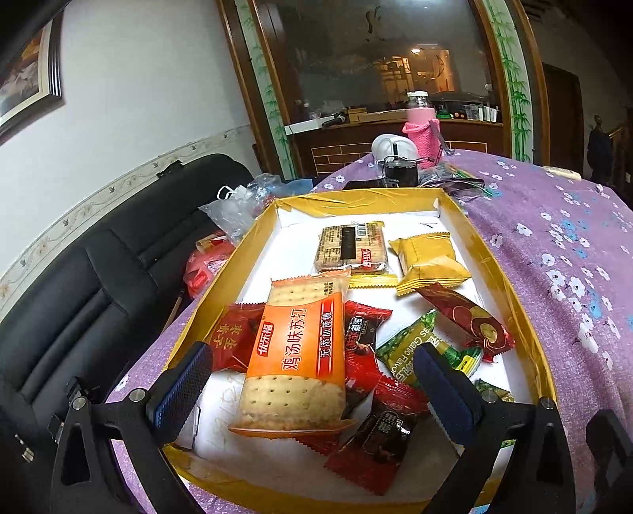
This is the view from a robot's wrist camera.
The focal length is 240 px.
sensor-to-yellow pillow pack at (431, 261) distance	17.7 cm
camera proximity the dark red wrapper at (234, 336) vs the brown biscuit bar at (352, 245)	The dark red wrapper
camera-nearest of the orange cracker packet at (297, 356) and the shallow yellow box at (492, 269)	The orange cracker packet
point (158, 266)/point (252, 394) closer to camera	Point (252, 394)
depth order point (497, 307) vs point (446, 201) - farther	Point (446, 201)
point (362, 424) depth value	11.2 cm
